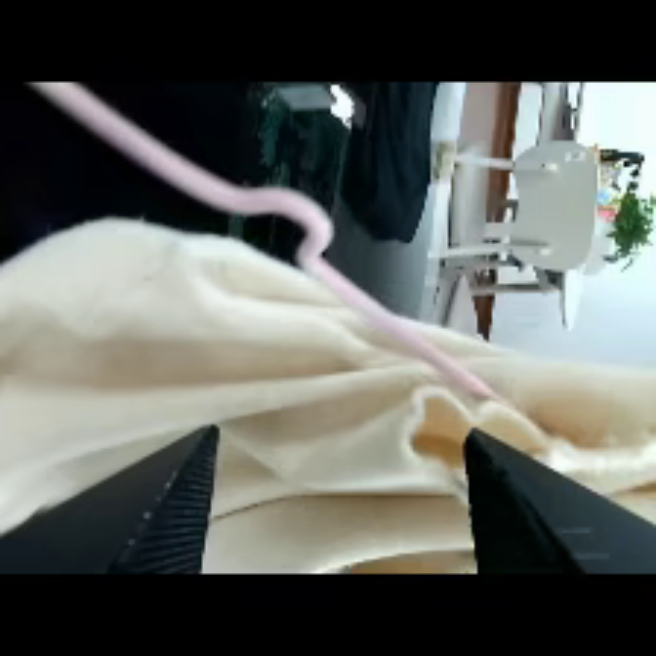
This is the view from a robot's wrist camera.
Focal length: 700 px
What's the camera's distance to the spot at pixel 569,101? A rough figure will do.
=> Roughly 11 feet from the viewpoint.
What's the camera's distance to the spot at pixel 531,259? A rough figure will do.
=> Roughly 9 feet from the viewpoint.
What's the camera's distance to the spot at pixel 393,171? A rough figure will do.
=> Roughly 3 feet from the viewpoint.
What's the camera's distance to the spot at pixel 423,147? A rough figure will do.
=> Roughly 3 feet from the viewpoint.
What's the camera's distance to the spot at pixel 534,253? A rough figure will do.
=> Roughly 9 feet from the viewpoint.
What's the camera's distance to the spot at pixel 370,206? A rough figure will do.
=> Roughly 3 feet from the viewpoint.
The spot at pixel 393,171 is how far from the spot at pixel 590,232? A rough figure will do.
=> 7 feet
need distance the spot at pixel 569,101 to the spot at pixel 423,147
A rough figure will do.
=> Close to 9 feet.
